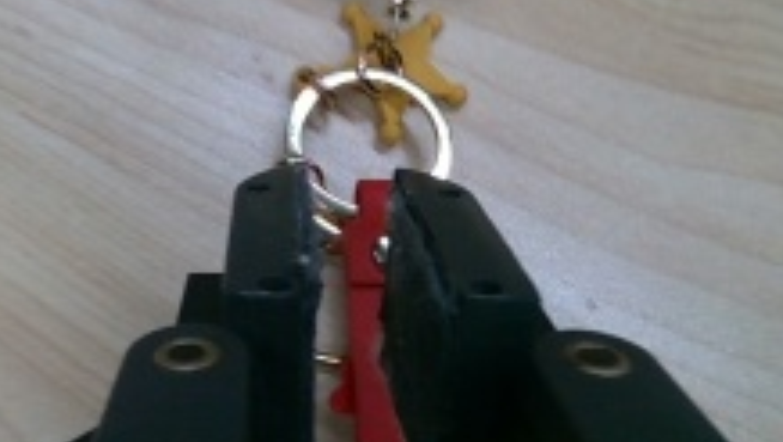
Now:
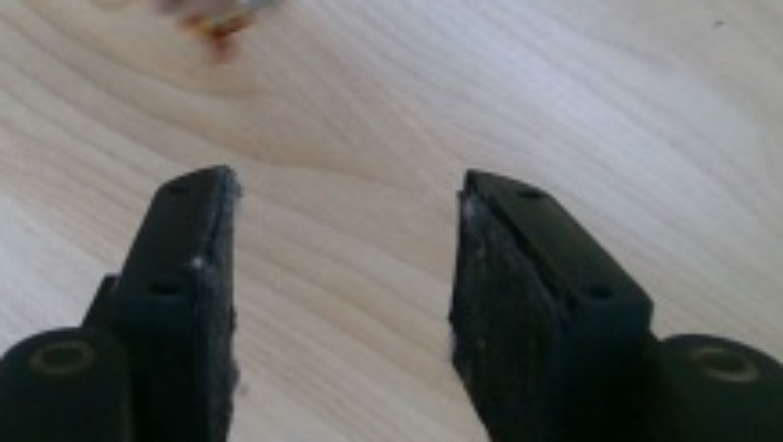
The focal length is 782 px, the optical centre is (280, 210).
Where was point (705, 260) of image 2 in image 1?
out of view
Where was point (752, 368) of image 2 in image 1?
on the gripper
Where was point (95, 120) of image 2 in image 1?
out of view
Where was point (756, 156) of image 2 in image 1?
out of view
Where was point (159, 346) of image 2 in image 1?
on the gripper
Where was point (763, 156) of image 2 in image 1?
out of view
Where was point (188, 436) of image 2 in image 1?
on the gripper
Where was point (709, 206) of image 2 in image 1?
out of view
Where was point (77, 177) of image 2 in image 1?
out of view
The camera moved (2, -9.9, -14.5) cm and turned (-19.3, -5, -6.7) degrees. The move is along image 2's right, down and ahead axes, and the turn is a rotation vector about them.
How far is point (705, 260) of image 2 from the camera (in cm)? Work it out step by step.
In image 1: out of view, so can't triangulate
Depth ≈ 28.6 cm
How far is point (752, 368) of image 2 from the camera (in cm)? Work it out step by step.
In image 1: it moves with the camera, so can't triangulate
Depth ≈ 7.1 cm
